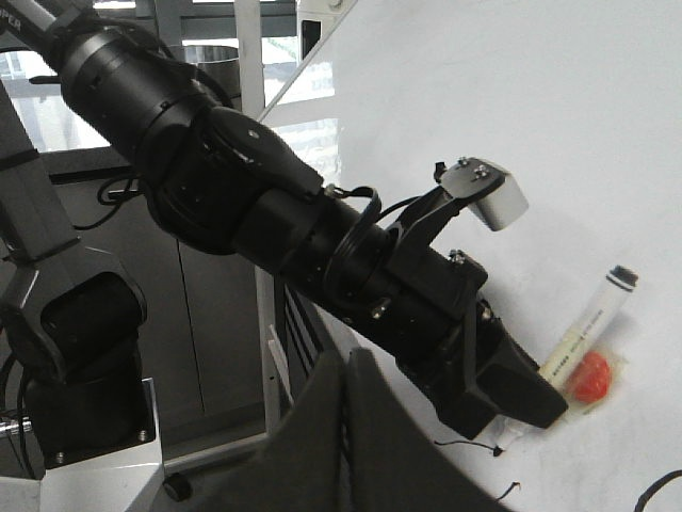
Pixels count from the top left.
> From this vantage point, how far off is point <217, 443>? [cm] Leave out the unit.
129.6
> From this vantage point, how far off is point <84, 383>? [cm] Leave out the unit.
40.5
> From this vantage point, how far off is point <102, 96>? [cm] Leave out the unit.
24.4
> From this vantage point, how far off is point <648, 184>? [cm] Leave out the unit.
32.5
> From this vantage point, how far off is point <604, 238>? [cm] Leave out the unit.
33.0
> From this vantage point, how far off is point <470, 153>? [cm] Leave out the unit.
45.1
